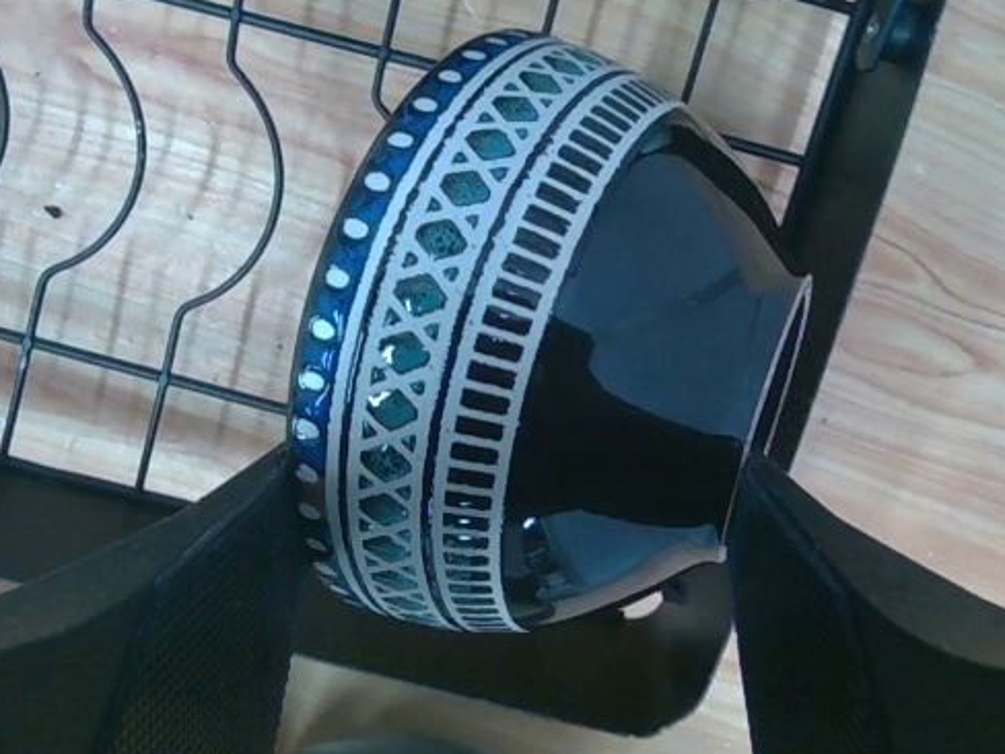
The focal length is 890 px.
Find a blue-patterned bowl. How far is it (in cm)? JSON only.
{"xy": [550, 330], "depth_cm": 11.4}
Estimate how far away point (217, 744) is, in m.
0.097
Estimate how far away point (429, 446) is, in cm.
11.5
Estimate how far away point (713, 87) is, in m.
0.226
